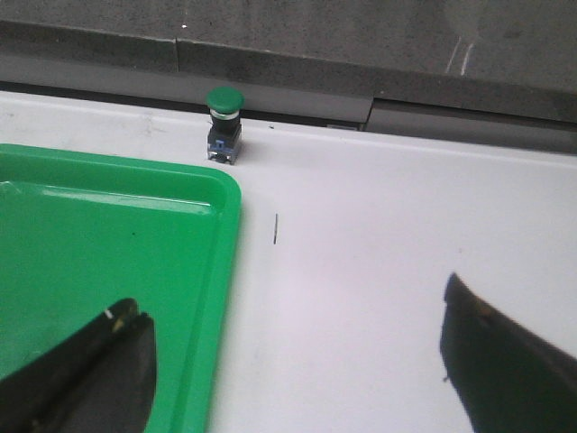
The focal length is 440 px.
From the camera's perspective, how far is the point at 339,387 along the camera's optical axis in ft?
1.12

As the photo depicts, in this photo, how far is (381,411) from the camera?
0.34 metres

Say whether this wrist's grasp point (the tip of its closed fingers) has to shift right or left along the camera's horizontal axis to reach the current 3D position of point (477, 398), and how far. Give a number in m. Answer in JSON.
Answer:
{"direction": "right", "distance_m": 0.038}

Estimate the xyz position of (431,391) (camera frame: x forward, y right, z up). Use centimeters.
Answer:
(34.9, 11.4, -14.5)

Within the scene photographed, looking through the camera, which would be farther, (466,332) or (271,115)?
(271,115)

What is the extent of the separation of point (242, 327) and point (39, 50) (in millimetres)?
368

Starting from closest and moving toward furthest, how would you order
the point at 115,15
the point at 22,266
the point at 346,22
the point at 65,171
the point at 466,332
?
1. the point at 466,332
2. the point at 22,266
3. the point at 65,171
4. the point at 115,15
5. the point at 346,22

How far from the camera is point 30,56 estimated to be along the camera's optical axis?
1.622 ft

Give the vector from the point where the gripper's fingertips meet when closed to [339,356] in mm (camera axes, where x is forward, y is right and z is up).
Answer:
(242, 40, -89)

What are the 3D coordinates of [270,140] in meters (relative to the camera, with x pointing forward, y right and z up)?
(0.525, -0.018, 0.078)

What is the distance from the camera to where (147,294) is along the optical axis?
37.2 centimetres

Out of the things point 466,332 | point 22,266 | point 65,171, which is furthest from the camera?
point 65,171

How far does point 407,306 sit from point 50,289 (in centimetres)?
30.4

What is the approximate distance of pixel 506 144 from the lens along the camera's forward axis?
56.9 cm

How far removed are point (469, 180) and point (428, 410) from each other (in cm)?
27.9

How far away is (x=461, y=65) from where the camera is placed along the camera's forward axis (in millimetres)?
504

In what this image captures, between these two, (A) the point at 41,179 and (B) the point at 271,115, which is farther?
(B) the point at 271,115

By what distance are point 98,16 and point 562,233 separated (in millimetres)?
548

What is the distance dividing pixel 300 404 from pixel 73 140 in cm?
36.0

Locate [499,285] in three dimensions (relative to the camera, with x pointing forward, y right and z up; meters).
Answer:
(0.426, 0.204, -0.076)

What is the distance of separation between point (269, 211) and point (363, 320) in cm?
14.3

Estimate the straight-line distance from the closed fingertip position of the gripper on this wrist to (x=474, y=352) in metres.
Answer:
0.04

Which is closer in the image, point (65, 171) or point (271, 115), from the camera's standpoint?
point (65, 171)

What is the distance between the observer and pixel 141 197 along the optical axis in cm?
44.1

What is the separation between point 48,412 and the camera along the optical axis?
0.07 metres

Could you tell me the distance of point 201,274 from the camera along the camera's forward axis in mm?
390

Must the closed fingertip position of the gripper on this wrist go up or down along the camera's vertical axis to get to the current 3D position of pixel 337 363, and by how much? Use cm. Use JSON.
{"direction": "down", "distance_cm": 9.3}
